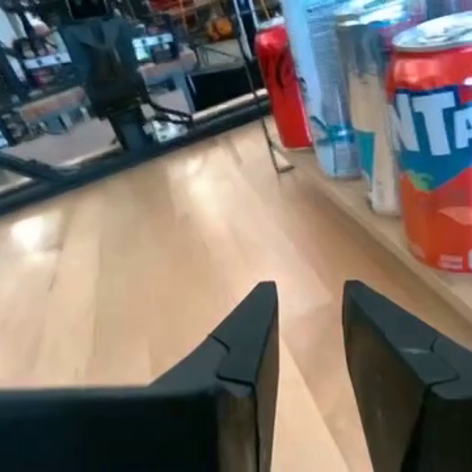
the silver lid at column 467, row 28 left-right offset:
Right: 77 mm.
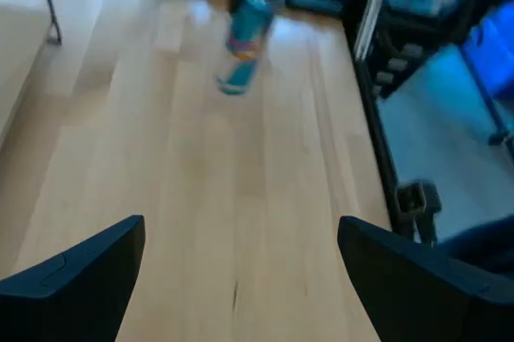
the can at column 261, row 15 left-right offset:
Right: 44 mm.
